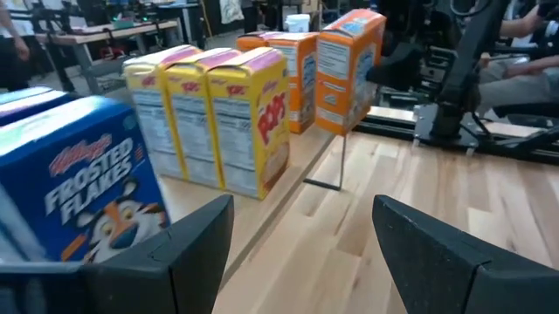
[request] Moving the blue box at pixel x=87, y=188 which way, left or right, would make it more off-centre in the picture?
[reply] left
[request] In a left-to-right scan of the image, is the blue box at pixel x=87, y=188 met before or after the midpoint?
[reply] before
